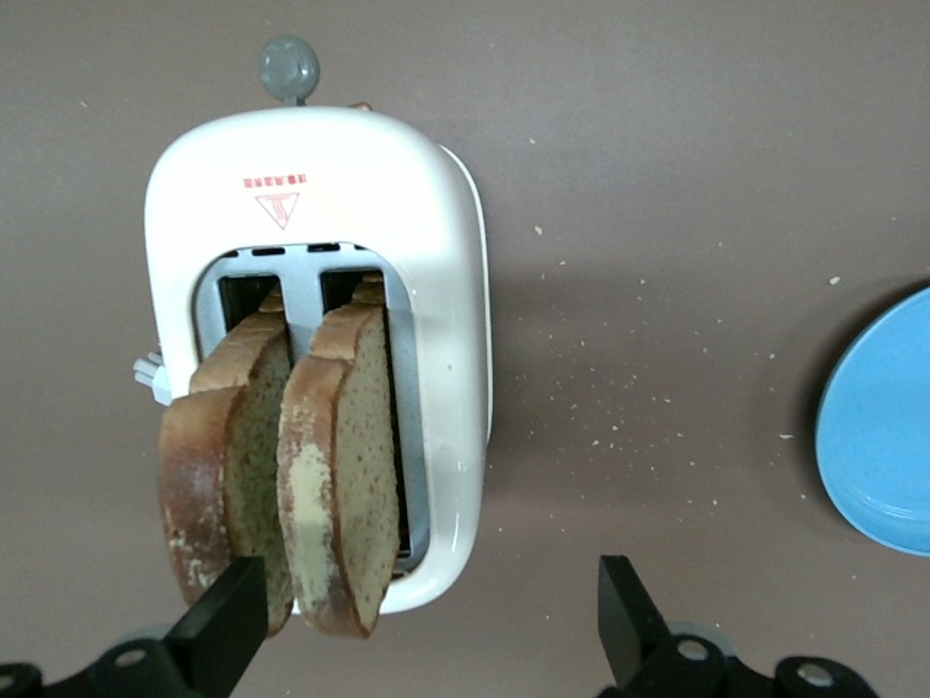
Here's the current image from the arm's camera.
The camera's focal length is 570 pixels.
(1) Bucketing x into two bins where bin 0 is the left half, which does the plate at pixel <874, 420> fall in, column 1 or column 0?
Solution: column 1
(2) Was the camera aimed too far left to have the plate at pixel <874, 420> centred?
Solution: yes
